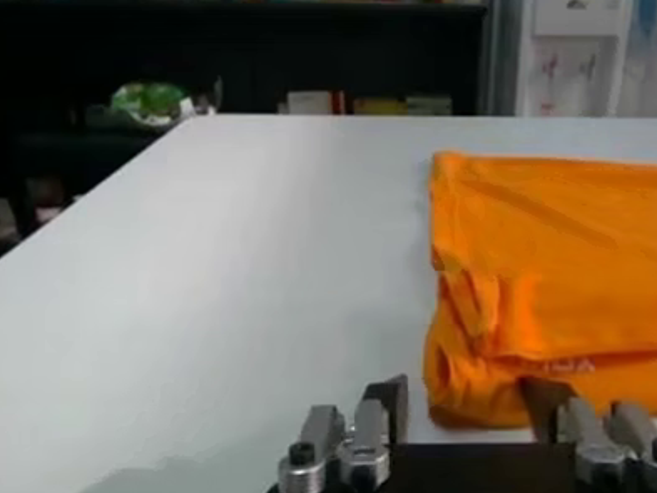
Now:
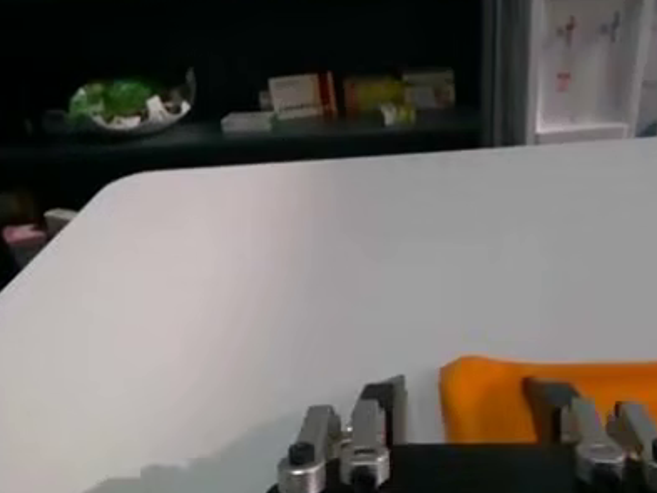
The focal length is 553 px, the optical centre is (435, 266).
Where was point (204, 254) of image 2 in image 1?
[258, 155]
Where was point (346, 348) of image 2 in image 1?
[351, 196]
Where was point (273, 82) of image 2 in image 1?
[291, 96]
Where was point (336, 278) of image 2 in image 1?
[347, 169]
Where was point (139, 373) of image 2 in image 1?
[222, 199]
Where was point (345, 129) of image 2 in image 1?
hidden
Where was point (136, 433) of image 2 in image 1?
[224, 220]
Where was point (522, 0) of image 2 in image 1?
[513, 39]
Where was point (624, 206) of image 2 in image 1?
[546, 149]
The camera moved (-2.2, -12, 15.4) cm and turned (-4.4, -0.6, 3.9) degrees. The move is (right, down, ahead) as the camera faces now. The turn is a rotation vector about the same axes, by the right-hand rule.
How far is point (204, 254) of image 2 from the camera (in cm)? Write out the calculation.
In image 1: (258, 155)
Lens distortion: small
Without the rotation = (258, 155) rotated by (4.4, 0.6, -3.9) degrees = (253, 123)
Parallax in y = 123 − 254 = -131 px
Pixels from centre = 123 − 266 = -143 px
Depth = (focal length × move down − pixels from centre × move ahead) / parallax = (553 × (-12) − (-143) × 15.4) / (-131) = (-6636 − (-2202.2)) / (-131) = -4433.8 / (-131) = 33.8 cm
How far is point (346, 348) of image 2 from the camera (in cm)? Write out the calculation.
In image 1: (351, 196)
Lens distortion: small
Without the rotation = (351, 196) rotated by (4.4, 0.6, -3.9) degrees = (350, 158)
Parallax in y = 158 − 348 = -190 px
Pixels from centre = 158 − 266 = -108 px
Depth = (focal length × move down − pixels from centre × move ahead) / parallax = (553 × (-12) − (-108) × 15.4) / (-190) = (-6636 − (-1663.2)) / (-190) = -4972.8 / (-190) = 26.2 cm
